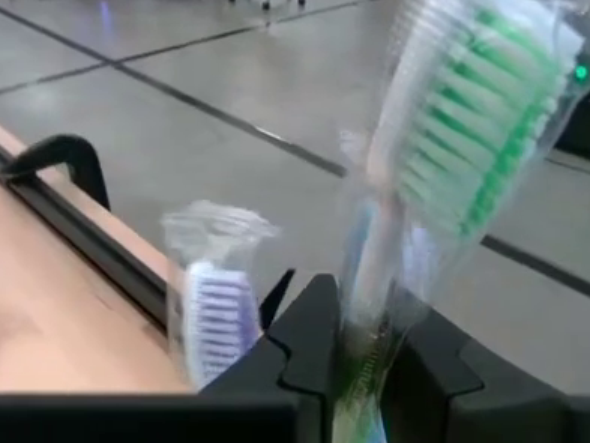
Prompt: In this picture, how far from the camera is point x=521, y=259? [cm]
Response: Its depth is about 167.0 cm.

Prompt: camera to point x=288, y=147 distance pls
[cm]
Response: Approximately 224.1 cm.

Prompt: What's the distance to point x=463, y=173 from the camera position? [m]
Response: 0.069 m from the camera.

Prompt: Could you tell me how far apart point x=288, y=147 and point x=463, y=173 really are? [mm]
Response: It's about 2198 mm.

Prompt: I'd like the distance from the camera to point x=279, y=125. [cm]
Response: 242.3 cm, roughly.

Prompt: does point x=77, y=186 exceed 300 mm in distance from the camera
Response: Yes

